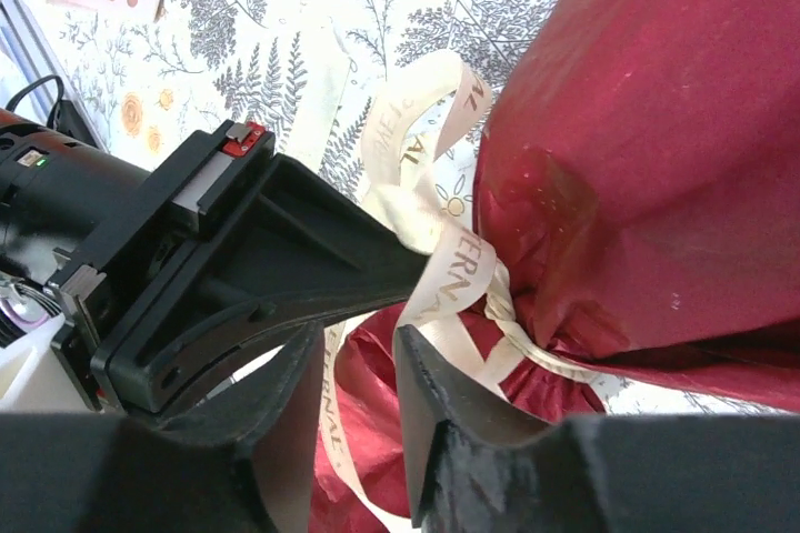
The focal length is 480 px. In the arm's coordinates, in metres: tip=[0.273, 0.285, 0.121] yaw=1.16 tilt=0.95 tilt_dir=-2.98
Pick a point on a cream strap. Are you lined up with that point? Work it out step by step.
Cream strap: pixel (463, 272)
Going straight down, the gripper lands at: (500, 284)
Gap right in the image ~ 0.012 m, after correcting for the viewing angle (in raw pixels, the point is left of the landing spot)
Gap up in the image ~ 0.014 m
Image right, in the arm's axes = (cos(yaw), sin(yaw)) = (cos(1.16), sin(1.16)) = (0.399, 0.917)
Image up, in the arm's axes = (-sin(yaw), cos(yaw)) = (-0.917, 0.399)
Move = gap right * image right + gap up * image up = 0.012 * (0.399, 0.917) + 0.014 * (-0.917, 0.399) = (-0.008, 0.017) m
Goal = tip + move = (0.273, 0.285) + (-0.008, 0.017) = (0.265, 0.302) m
Length of the move = sqrt((-0.008)**2 + 0.017**2) = 0.019 m
Lined up (within 0.02 m)? 0.019 < 0.02, so yes
